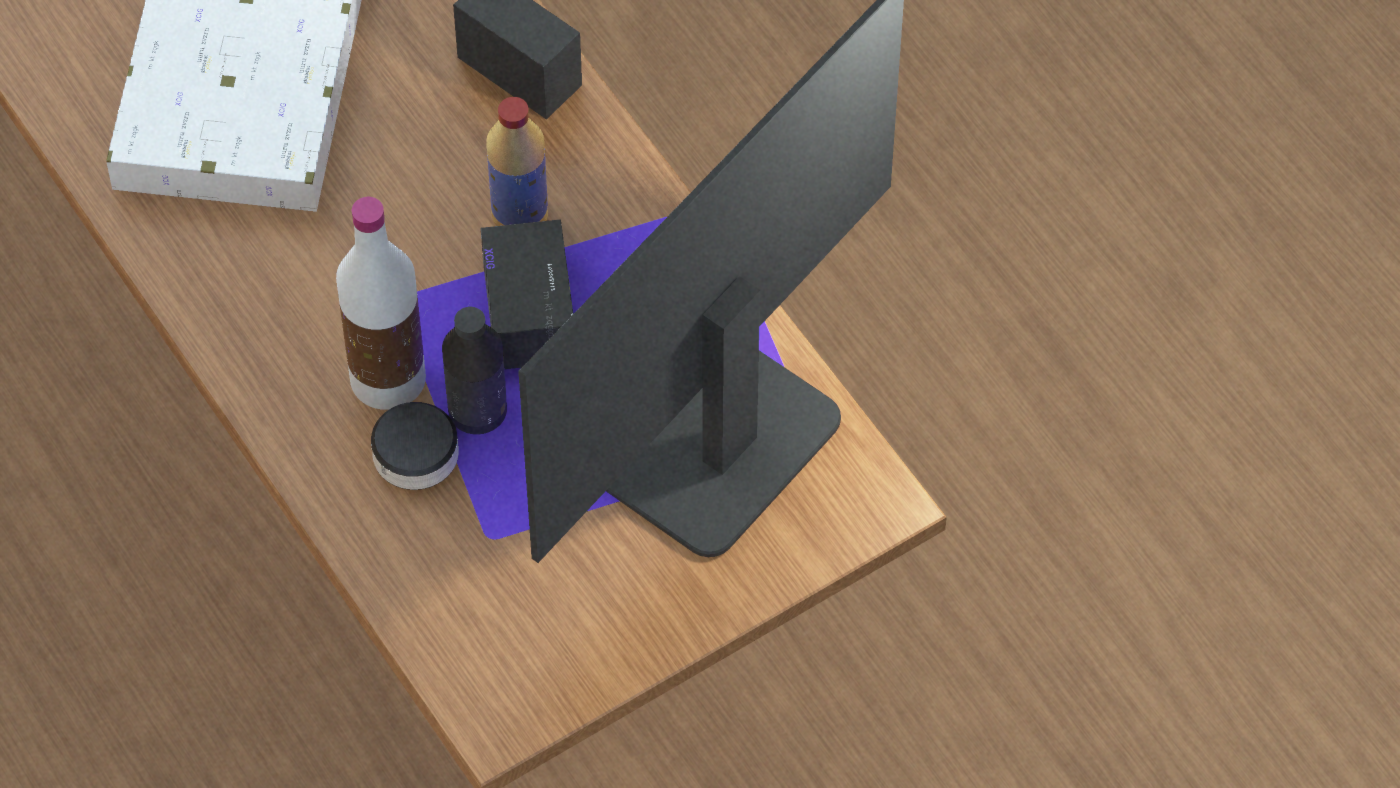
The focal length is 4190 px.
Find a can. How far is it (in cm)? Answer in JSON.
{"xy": [414, 445], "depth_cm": 410.9}
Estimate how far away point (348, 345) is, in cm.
410.0
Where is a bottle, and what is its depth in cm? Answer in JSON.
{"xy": [380, 314], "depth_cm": 402.0}
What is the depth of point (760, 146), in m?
3.78
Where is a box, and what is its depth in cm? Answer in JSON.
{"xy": [520, 50], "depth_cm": 428.4}
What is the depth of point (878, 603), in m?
4.86
